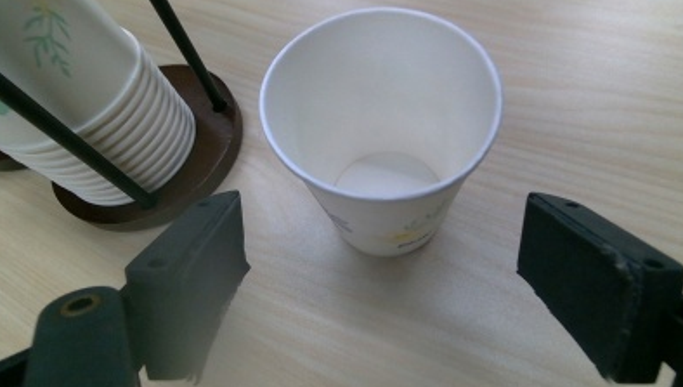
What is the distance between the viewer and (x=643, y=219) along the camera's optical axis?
161 mm

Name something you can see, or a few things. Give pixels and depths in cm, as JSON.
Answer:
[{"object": "single paper cup", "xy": [383, 129], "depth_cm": 17.8}]

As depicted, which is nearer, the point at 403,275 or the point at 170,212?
the point at 403,275

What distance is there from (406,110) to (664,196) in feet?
0.398

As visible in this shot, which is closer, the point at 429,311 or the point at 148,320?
the point at 148,320

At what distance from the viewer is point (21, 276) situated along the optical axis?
7.62 inches

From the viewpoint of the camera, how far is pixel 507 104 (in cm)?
19.7

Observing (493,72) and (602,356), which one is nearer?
(602,356)

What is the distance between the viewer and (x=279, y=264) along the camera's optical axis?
0.578ft

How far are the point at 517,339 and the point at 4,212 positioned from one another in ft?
0.890

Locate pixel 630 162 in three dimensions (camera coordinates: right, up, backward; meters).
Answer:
(0.136, 0.015, -0.173)

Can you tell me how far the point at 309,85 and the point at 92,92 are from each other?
3.27 inches

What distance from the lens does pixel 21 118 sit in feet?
0.442

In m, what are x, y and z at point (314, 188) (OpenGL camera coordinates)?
(-0.007, 0.001, -0.103)

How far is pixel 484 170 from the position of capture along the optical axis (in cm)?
18.2

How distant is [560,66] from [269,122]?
17.5cm

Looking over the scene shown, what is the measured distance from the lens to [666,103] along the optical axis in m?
0.184

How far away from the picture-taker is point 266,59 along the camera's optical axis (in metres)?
0.238
